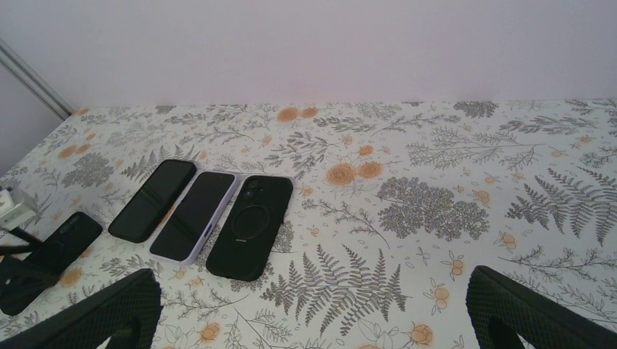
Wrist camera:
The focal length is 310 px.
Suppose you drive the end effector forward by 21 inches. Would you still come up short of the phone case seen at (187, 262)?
no
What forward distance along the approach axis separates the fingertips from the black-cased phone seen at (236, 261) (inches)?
8.8 inches
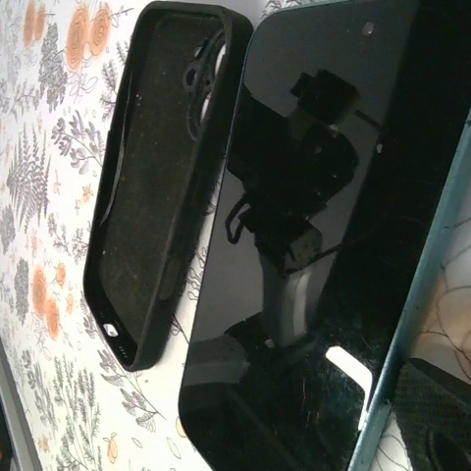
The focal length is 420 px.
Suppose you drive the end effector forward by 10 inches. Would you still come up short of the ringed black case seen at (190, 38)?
no
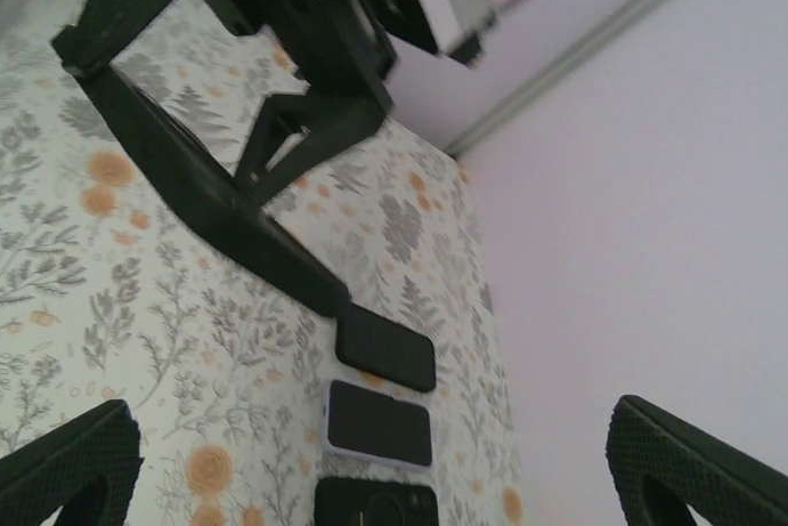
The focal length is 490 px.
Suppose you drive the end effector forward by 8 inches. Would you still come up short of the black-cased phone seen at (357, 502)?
yes
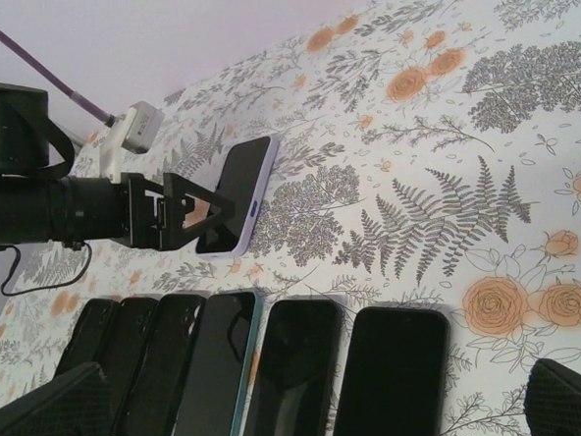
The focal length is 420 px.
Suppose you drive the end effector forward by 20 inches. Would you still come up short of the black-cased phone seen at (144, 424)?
no
